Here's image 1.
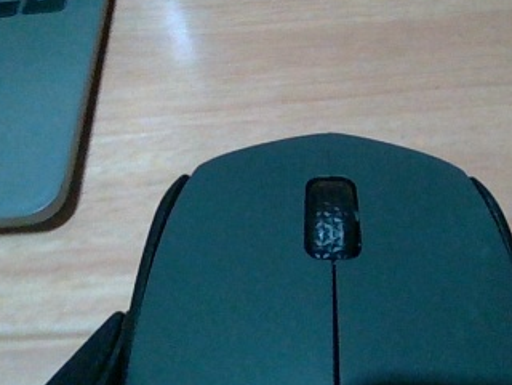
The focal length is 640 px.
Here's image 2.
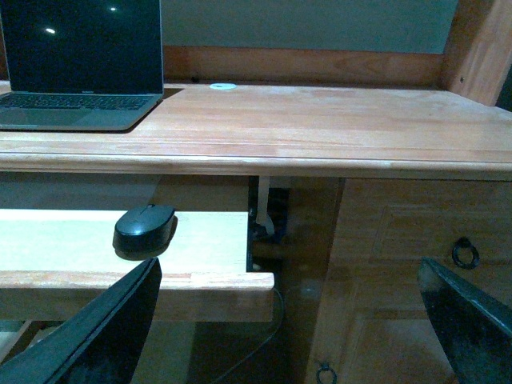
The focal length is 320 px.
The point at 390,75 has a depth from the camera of 823 mm.
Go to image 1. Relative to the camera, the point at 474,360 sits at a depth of 80 mm.
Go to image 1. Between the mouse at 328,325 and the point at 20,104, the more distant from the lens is the point at 20,104.
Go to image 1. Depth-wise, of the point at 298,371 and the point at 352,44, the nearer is the point at 298,371.
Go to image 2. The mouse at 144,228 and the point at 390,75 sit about 758 mm from each other.
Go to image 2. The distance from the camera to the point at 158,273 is 101 mm.
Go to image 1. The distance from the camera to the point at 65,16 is 238 mm.
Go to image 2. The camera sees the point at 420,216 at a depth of 436 mm.
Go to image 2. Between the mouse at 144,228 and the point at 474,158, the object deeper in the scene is the point at 474,158.
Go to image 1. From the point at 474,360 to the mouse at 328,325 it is 19 mm.
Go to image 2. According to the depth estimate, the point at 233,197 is 441 mm from the camera.
